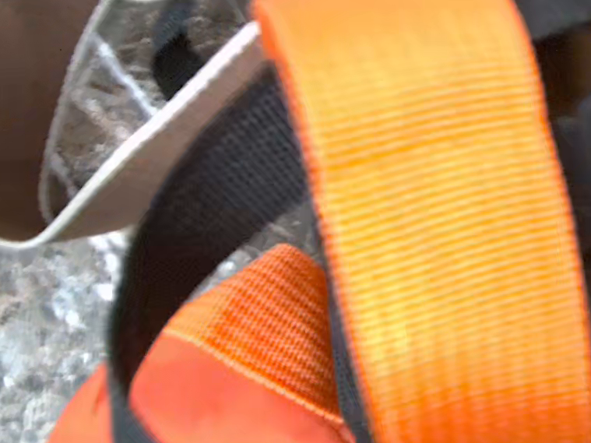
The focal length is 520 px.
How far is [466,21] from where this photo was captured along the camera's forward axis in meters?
0.07

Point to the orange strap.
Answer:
[438, 220]

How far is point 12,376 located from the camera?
0.24 meters

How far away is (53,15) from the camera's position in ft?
0.79

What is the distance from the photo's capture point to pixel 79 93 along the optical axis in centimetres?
25.6

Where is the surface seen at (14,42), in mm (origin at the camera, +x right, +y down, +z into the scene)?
(-98, -63, 237)

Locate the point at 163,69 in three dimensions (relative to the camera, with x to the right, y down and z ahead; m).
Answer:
(-0.047, -0.055, 0.227)

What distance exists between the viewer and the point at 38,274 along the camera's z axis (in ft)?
0.81

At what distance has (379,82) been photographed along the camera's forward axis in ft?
0.24

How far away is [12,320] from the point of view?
24.9 cm

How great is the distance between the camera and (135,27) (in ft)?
0.83

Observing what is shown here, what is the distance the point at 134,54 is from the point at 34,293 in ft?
0.32
